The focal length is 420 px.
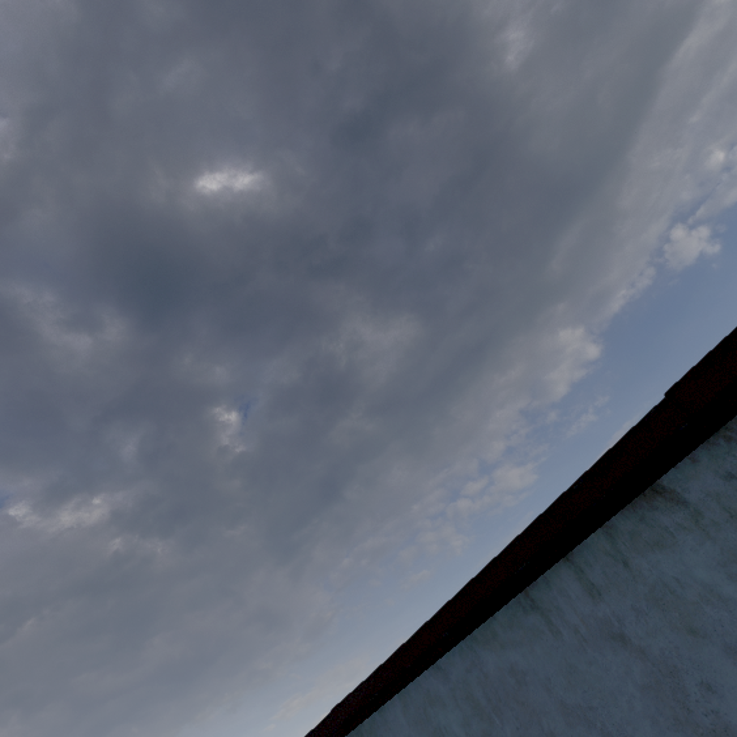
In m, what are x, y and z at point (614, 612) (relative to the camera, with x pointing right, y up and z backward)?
(1.47, -1.47, -2.57)

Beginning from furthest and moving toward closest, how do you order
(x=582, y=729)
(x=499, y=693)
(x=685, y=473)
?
(x=499, y=693)
(x=582, y=729)
(x=685, y=473)

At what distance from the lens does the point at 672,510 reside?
237 cm

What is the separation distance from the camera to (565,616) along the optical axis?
2.81 m

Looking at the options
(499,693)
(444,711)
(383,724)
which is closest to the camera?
(499,693)

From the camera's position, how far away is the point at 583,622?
8.92 ft

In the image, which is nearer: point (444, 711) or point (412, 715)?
point (444, 711)

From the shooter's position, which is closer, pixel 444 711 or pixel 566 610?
pixel 566 610

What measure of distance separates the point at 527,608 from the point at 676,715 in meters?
0.90

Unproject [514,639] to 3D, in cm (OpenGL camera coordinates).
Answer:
(106, -199, -310)

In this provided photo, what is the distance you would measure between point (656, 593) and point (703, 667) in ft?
1.16

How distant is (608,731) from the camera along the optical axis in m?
2.58

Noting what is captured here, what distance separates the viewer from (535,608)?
2983 mm

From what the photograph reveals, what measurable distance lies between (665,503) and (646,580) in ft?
1.54

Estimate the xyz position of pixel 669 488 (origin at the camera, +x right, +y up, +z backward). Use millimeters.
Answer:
(1662, -668, -2379)

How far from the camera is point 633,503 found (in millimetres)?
2520

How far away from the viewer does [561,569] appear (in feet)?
9.34

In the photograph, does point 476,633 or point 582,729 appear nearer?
point 582,729

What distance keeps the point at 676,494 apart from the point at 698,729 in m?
1.19

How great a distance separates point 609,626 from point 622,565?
40 cm

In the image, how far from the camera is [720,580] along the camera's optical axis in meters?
2.19

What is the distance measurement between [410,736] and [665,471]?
3.48 meters

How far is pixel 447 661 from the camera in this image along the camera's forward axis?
142 inches
